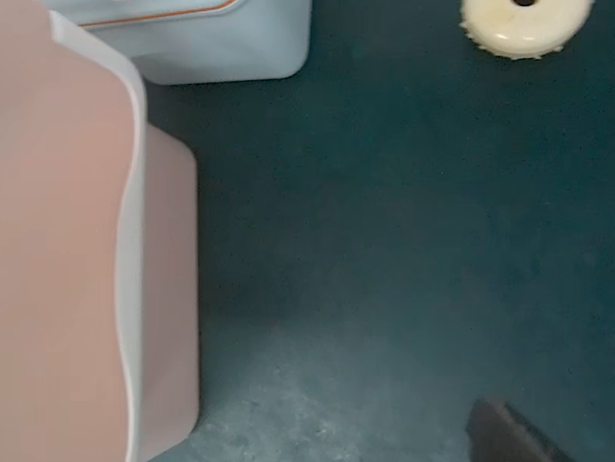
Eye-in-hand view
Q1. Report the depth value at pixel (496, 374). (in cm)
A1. 34.8 cm

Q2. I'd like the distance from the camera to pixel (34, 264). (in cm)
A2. 19.1 cm

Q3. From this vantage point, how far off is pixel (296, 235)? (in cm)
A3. 38.7 cm

